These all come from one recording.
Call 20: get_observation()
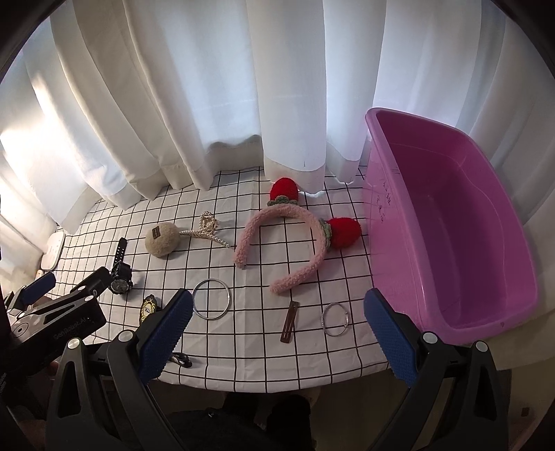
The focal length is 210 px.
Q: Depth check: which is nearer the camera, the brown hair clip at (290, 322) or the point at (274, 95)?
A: The point at (274, 95)
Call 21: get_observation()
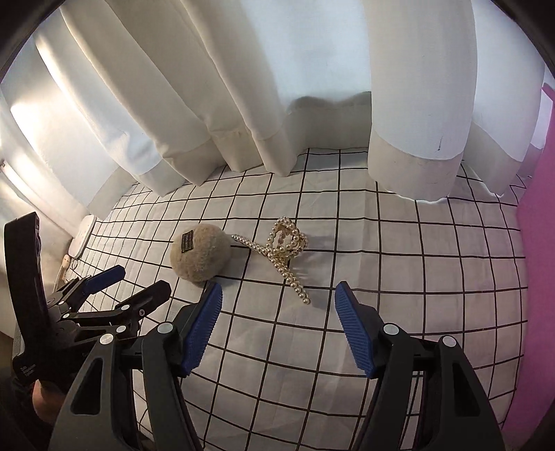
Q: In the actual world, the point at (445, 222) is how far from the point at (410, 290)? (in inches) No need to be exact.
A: 4 inches
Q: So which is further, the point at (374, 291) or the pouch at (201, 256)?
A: The pouch at (201, 256)
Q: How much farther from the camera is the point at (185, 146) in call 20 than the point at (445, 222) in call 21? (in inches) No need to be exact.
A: 6 inches
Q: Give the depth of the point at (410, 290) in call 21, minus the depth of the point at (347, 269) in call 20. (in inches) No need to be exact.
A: -7 inches
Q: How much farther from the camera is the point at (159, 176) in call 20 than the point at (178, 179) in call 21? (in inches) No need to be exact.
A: 3 inches
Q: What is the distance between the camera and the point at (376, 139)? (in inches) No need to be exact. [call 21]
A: 8 inches
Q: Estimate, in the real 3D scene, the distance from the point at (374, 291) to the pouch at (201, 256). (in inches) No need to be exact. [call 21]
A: 7 inches
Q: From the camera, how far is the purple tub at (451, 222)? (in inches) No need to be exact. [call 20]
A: 14 inches
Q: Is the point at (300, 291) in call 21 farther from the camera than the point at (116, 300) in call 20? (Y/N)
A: N
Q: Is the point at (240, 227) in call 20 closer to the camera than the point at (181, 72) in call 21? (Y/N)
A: N
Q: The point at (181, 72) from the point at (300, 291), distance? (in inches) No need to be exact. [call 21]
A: 11 inches
